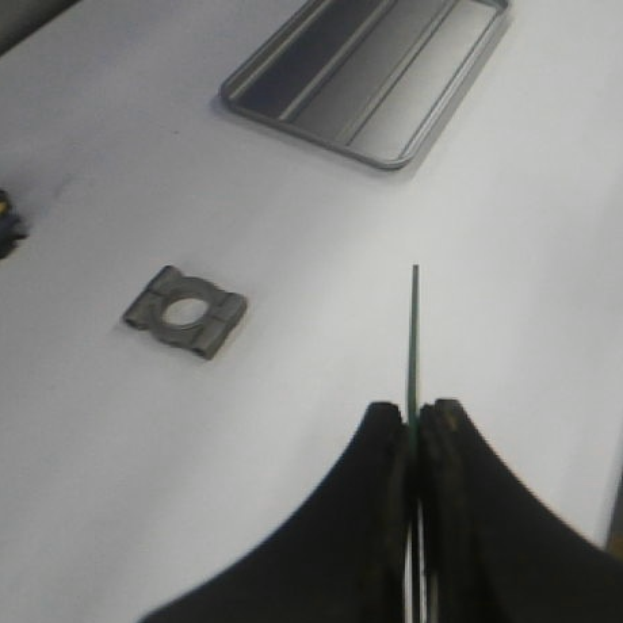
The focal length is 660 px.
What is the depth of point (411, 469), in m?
0.113
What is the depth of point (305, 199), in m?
0.426
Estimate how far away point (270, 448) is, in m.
0.326
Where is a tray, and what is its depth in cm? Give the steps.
Pixel: (359, 77)
Endpoints: (224, 84), (466, 84)
Apparent span = 466 - 224 = 242 px
True span ≈ 17.9 cm
Depth = focal length * true span / apparent span = 660 * 17.9 / 242 = 48.8 cm
